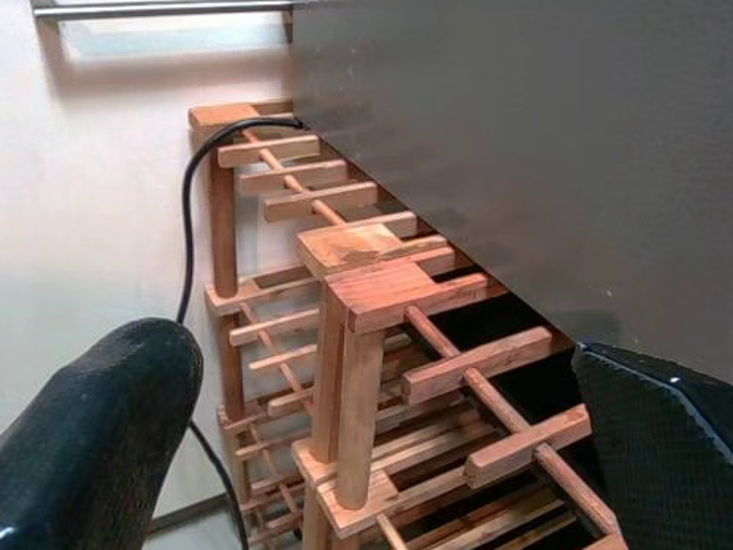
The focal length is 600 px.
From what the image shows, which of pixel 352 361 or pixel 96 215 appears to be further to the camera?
pixel 96 215

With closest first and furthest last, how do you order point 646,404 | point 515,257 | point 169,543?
point 646,404
point 515,257
point 169,543

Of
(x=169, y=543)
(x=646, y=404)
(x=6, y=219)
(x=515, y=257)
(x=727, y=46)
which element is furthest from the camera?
(x=169, y=543)

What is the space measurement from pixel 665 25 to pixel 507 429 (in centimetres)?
16.0

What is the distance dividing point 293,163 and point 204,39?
11.2cm

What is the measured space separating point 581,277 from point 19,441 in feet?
0.754

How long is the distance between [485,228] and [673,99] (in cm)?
11.5

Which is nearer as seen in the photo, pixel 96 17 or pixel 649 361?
pixel 649 361

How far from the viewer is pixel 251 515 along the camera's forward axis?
2.343 ft

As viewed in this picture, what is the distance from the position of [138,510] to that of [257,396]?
2.043 feet

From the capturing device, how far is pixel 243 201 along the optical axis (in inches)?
21.38

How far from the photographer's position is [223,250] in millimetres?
516

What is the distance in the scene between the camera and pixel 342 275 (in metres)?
0.323

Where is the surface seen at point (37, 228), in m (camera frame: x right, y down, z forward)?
(-0.257, -0.037, 0.454)

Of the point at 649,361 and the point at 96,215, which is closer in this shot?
the point at 649,361

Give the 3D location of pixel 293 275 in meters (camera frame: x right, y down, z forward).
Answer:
(-0.076, 0.001, 0.620)

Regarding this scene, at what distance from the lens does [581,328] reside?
0.260 m

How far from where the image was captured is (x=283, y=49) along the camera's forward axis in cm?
47.4

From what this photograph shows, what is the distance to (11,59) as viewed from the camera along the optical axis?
0.385m

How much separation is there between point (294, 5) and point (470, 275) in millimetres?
238

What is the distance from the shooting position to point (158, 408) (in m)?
0.078

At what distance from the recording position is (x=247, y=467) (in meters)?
0.687

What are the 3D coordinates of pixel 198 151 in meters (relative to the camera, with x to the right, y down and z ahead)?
(-0.132, -0.097, 0.467)
